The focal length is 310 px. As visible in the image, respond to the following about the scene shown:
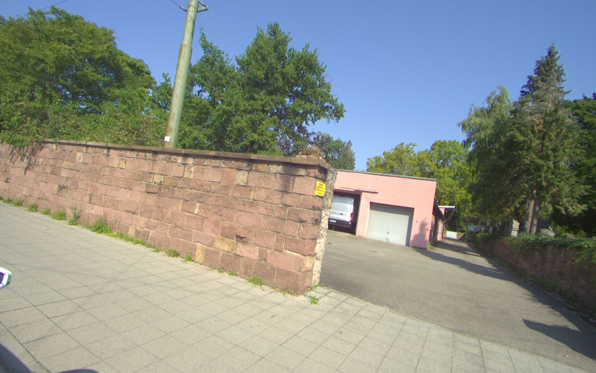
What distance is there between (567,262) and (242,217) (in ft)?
32.8

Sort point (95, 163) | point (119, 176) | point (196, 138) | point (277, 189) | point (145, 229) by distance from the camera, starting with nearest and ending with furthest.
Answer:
point (277, 189)
point (145, 229)
point (119, 176)
point (95, 163)
point (196, 138)

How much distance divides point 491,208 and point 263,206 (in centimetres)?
2599

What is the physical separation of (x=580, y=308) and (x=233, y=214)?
793 cm

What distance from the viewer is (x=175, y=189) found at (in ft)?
19.3

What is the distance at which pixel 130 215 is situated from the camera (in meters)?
6.45

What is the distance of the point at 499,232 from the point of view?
25.2m

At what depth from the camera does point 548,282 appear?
1057cm

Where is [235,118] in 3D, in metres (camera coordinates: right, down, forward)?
(-4.93, -5.61, 23.56)

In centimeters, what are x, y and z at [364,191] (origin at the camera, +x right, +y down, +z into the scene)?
(425, -23, 1999)

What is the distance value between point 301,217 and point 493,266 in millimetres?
14218

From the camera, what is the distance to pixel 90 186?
23.9ft

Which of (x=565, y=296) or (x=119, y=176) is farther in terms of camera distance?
(x=565, y=296)

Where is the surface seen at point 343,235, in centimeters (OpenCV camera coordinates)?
(274, 243, 1915)

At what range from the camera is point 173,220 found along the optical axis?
584cm

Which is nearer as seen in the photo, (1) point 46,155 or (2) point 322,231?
(2) point 322,231

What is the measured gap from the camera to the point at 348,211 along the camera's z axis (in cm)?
2108

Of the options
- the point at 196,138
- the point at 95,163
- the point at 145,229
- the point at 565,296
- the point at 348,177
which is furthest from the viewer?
the point at 196,138

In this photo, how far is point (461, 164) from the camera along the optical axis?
252 feet

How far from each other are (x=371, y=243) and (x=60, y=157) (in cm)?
1395

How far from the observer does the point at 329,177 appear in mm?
4980

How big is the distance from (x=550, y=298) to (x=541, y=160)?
11.7 meters

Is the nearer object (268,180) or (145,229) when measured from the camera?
(268,180)
